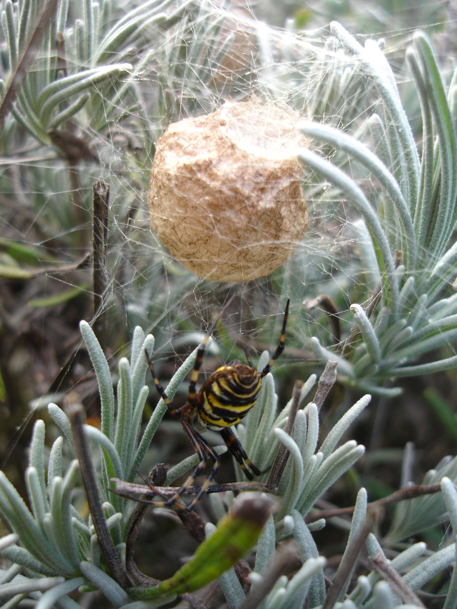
- object width the spider egg sac: 2.2cm.
